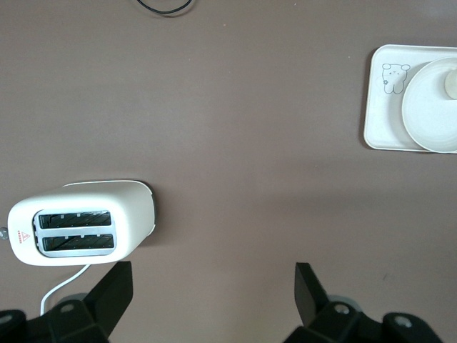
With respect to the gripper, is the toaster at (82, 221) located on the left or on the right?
left
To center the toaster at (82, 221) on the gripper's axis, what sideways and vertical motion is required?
Move the gripper 26.9 centimeters to the left and 5.8 centimeters down.
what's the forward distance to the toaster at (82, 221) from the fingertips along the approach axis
I'd say 34.9 centimeters.
